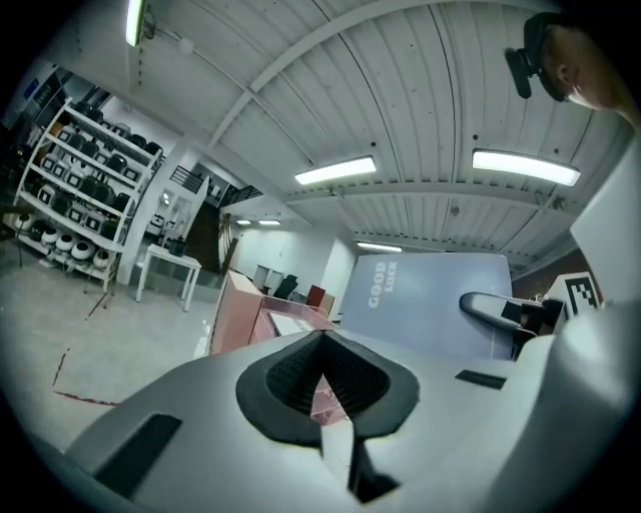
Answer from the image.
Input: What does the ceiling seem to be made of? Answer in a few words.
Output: Corrugated metal panels
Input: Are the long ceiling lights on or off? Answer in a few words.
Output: They are on
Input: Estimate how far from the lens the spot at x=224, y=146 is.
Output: 2.20 meters.
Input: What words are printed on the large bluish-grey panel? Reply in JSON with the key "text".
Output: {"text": "GOOD LUCK"}
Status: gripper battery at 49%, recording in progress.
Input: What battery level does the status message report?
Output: The status message reports a gripper battery level of 49%.
